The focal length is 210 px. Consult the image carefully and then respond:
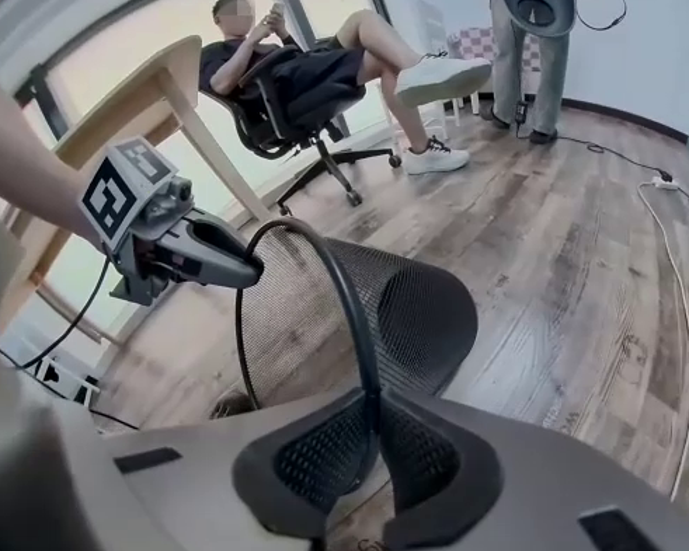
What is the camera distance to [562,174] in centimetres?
54.1

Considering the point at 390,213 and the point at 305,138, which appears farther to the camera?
the point at 305,138

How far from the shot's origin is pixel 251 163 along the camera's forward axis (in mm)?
1452

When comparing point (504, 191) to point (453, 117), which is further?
point (453, 117)

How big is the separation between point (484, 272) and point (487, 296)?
0.069 m

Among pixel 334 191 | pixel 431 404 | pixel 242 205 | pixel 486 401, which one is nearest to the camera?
pixel 431 404

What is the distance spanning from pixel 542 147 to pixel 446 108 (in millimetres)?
1275

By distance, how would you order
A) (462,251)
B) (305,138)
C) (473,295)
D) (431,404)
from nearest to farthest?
(431,404) → (473,295) → (462,251) → (305,138)

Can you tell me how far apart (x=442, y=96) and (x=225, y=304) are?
1.022 m

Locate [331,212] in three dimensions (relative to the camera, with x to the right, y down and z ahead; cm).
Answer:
(-5.8, -27.8, 92.8)

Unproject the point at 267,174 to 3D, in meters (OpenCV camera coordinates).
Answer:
(-0.598, -0.766, 1.538)

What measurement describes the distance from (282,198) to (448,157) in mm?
793

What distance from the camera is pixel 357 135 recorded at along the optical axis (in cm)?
161.3

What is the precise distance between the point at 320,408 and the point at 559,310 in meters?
0.482

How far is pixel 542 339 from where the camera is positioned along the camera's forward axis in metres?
0.278

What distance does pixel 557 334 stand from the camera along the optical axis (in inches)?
10.55

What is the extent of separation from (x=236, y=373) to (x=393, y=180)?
3.193 ft

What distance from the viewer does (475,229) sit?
0.531 meters

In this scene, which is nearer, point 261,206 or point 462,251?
point 462,251

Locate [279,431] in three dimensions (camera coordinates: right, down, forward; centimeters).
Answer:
(-2.6, 5.7, 6.8)

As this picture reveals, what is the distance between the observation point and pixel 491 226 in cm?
51.2

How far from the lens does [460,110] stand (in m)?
1.680

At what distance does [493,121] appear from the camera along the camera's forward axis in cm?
110.4
